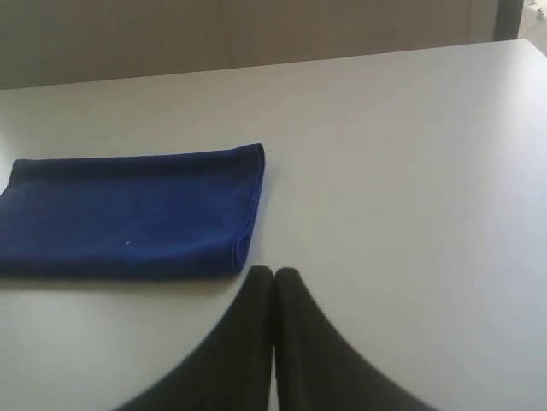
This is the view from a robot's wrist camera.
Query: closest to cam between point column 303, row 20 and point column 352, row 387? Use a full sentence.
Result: The nearer to the camera, of point column 303, row 20 and point column 352, row 387, is point column 352, row 387.
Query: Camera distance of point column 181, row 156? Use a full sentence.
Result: Along the camera's viewing axis, point column 181, row 156 is 0.468 m out.
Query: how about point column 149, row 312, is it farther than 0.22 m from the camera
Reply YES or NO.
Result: YES.
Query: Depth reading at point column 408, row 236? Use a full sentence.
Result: Seen from the camera, point column 408, row 236 lies at a depth of 0.352 m.
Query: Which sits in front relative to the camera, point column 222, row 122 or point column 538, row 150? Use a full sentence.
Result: Between point column 222, row 122 and point column 538, row 150, the lens is nearest to point column 538, row 150.
